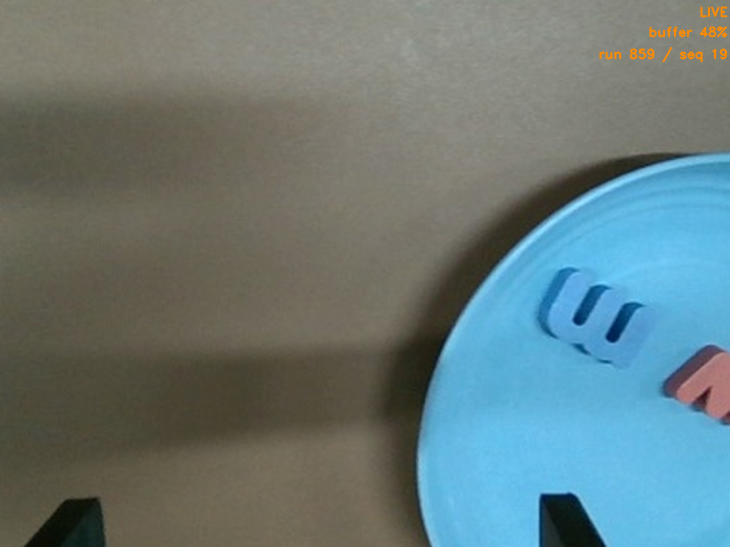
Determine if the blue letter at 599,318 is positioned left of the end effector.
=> nope
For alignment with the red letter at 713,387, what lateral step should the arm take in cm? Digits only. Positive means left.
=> -13.3
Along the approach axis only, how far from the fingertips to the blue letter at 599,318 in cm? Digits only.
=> 9.2
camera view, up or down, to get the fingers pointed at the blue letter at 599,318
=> up
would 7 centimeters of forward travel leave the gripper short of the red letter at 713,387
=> yep
